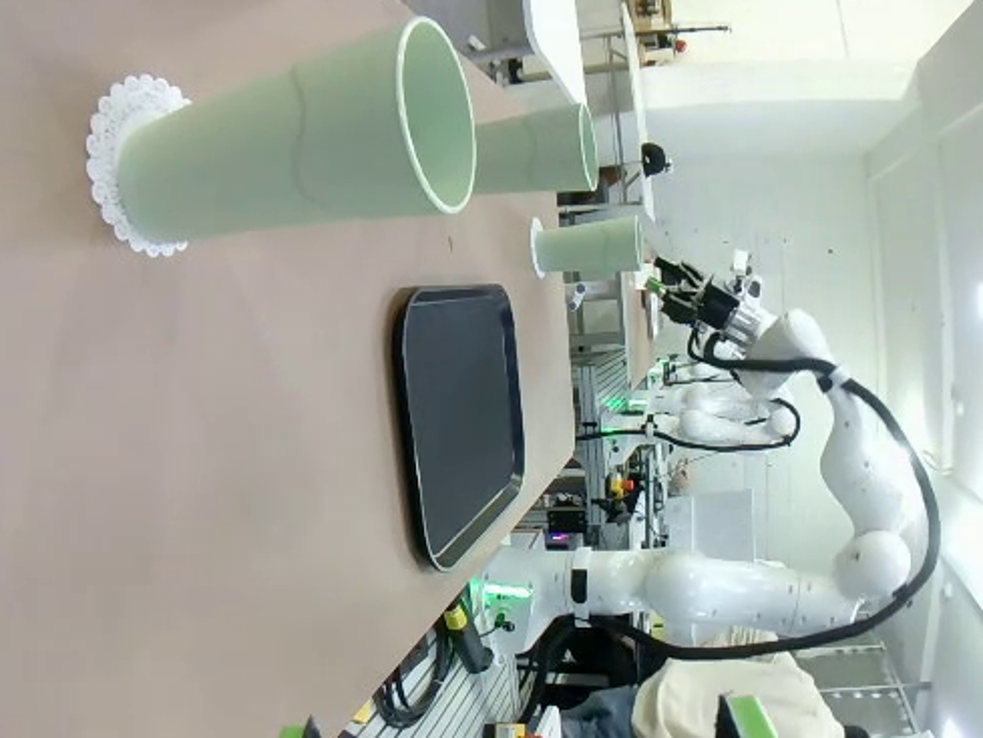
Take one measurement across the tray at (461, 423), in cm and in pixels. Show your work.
Physical span ≈ 26.1 cm
Edge pixels: (447, 287), (470, 545)
Apparent span = sqrt((470 - 447)^2 + (545 - 287)^2) = 259 px
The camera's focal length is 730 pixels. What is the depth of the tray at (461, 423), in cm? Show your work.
Distance = focal length * physical span / apparent span = 730 * 26.1 / 259 = 73.6 cm
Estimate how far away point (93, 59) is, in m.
0.254
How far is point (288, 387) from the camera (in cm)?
44.0
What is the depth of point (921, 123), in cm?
351.4
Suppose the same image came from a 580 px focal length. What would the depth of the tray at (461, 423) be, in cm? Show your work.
Distance = focal length * physical span / apparent span = 580 * 26.1 / 259 = 58.4 cm
